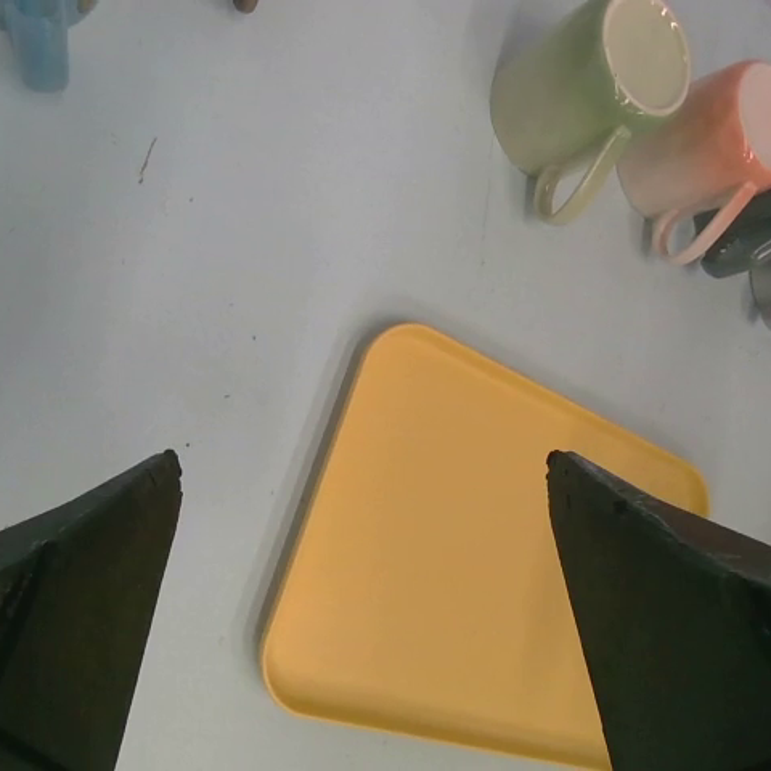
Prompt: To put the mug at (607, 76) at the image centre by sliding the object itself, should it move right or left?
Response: Left.

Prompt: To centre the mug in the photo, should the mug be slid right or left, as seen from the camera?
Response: Left.

